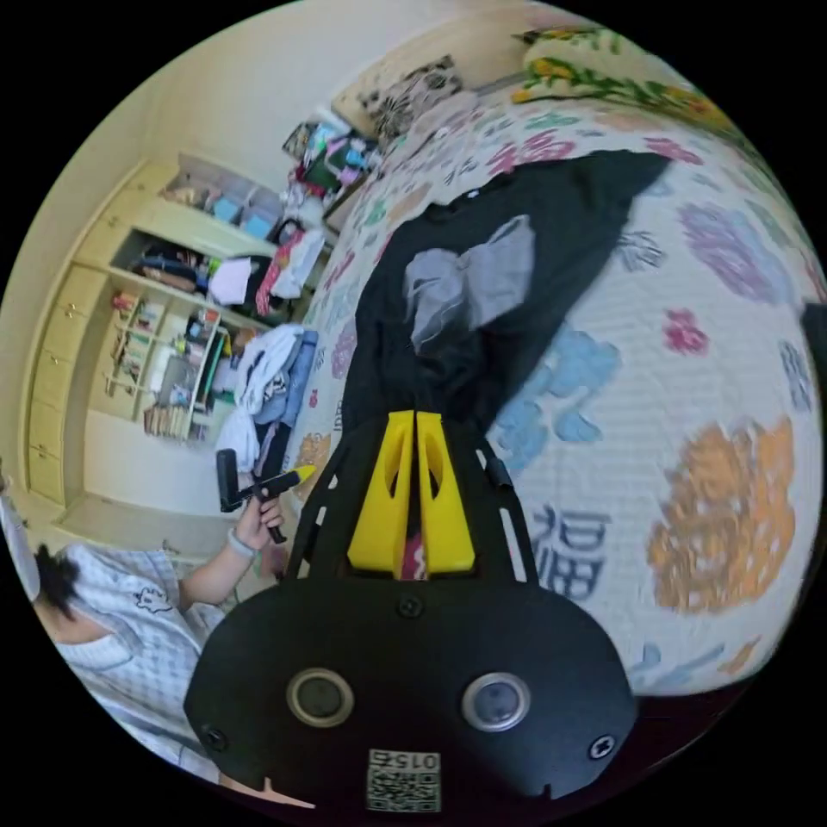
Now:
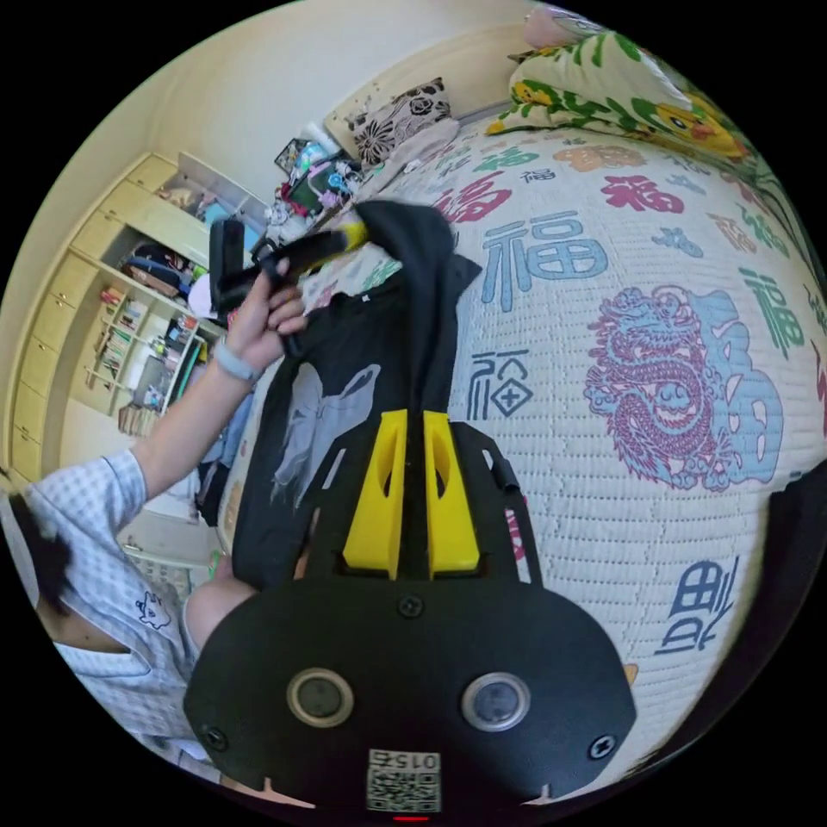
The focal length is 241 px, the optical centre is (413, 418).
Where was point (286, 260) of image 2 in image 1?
moved
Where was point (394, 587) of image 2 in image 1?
on the gripper
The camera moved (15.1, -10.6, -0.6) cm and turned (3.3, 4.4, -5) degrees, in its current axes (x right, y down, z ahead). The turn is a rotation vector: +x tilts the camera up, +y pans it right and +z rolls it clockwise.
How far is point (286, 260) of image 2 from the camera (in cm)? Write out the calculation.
In image 1: it moved, so can't triangulate
Estimated depth ≈ 18.2 cm
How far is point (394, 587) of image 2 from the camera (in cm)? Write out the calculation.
In image 1: it moves with the camera, so can't triangulate
Estimated depth ≈ 4.8 cm
